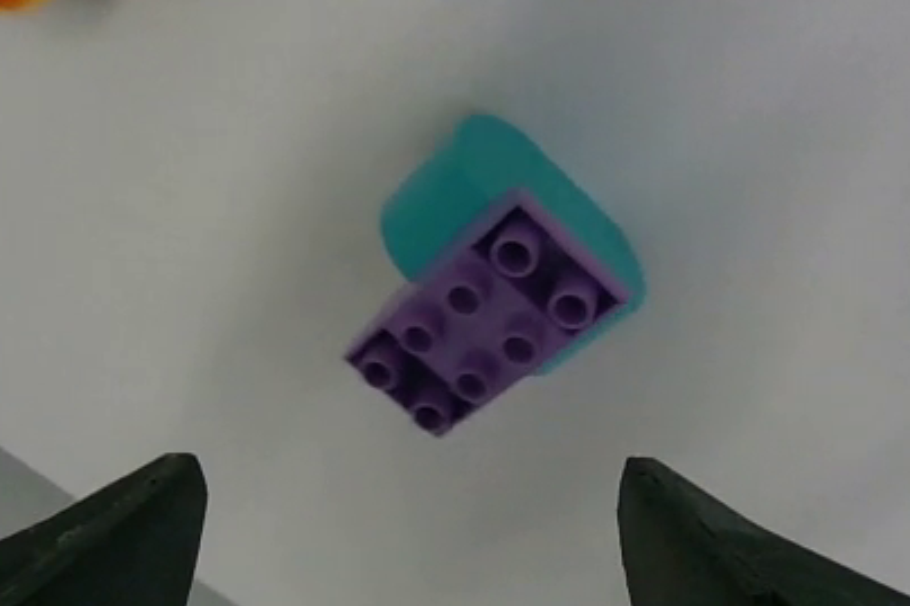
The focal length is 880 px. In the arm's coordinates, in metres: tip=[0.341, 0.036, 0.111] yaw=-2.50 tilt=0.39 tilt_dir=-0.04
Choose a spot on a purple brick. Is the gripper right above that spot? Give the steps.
Purple brick: pixel (480, 327)
Going straight down, the gripper lands at: (485, 319)
Gap right in the image ~ -0.001 m
Gap up in the image ~ -0.003 m
Image right, in the arm's axes = (cos(yaw), sin(yaw)) = (cos(-2.50), sin(-2.50)) = (-0.801, -0.598)
Image up, in the arm's axes = (-sin(yaw), cos(yaw)) = (0.598, -0.801)
Move = gap right * image right + gap up * image up = -0.001 * (-0.801, -0.598) + (-0.003) * (0.598, -0.801) = (-0.001, 0.003) m
New position = tip + move = (0.341, 0.036) + (-0.001, 0.003) = (0.340, 0.039) m
Length of the move = sqrt((-0.001)**2 + 0.003**2) = 0.003 m
Lined up (within 0.02 m)? 0.003 < 0.02, so yes
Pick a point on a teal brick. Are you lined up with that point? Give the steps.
Teal brick: pixel (480, 188)
Going straight down, the gripper lands at: (485, 319)
Gap right in the image ~ -0.007 m
Gap up in the image ~ 0.020 m
Image right, in the arm's axes = (cos(yaw), sin(yaw)) = (cos(-2.50), sin(-2.50)) = (-0.801, -0.598)
Image up, in the arm's axes = (-sin(yaw), cos(yaw)) = (0.598, -0.801)
Move = gap right * image right + gap up * image up = -0.007 * (-0.801, -0.598) + 0.020 * (0.598, -0.801) = (0.018, -0.012) m
New position = tip + move = (0.341, 0.036) + (0.018, -0.012) = (0.359, 0.024) m
Length of the move = sqrt(0.018**2 + (-0.012)**2) = 0.022 m
Lined up (within 0.02 m)? 0.022 >= 0.02, so no
